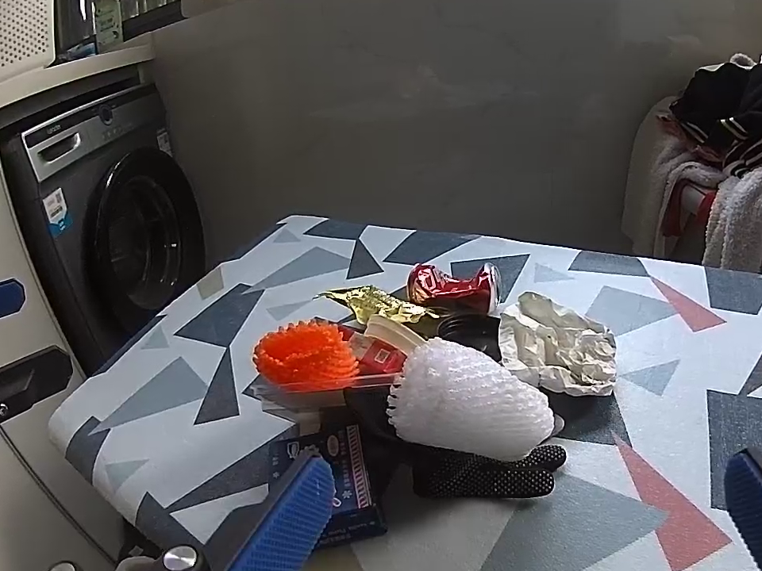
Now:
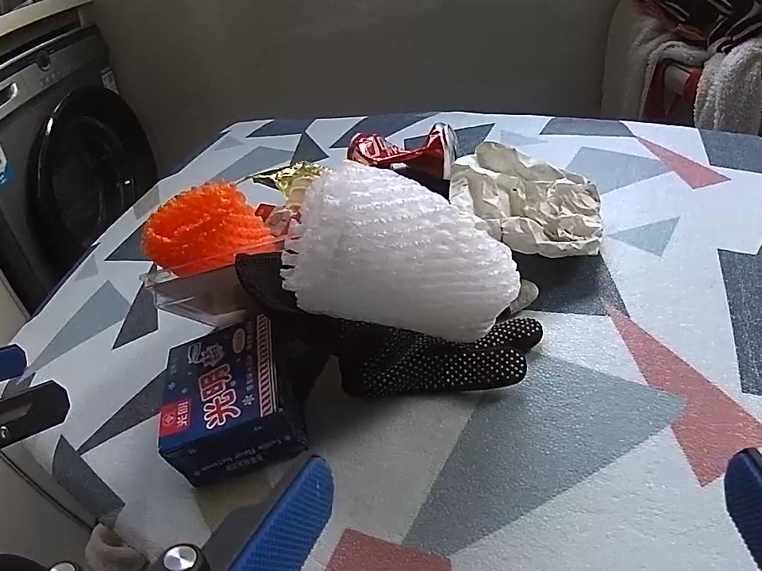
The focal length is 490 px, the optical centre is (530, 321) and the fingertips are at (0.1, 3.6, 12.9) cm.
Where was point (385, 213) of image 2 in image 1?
[471, 384]
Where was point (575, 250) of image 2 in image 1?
[593, 392]
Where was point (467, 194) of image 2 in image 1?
[513, 342]
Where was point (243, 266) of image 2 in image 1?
[351, 398]
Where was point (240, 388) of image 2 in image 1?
[339, 485]
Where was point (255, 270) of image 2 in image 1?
[361, 402]
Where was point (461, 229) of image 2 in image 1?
[519, 393]
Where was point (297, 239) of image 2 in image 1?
[399, 388]
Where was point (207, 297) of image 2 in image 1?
[304, 407]
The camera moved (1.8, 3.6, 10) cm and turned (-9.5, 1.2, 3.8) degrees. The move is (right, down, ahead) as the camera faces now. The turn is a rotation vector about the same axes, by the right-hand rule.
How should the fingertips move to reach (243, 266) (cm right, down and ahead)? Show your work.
Match in image 1: (351, 398)
Lens distortion: too large to triangulate
Depth ≈ 21.3 cm
Right of the camera ≈ -14.4 cm
Down from the camera ≈ -2.7 cm
From the fingertips = (right, down, depth) - fingertips = (-14.4, -2.7, 21.3) - (0.1, 3.6, 12.9) = (-14.5, -6.3, 8.4) cm
Would the fingertips close on that exact spot? no
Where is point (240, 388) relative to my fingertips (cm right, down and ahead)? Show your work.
Match in image 1: (339, 485)
Lens distortion: too large to triangulate
Depth ≈ 22.3 cm
Right of the camera ≈ -15.2 cm
Down from the camera ≈ 3.5 cm
From the fingertips = (right, down, depth) - fingertips = (-15.2, 3.5, 22.3) - (0.1, 3.6, 12.9) = (-15.3, -0.1, 9.4) cm
Would the fingertips close on that exact spot? no
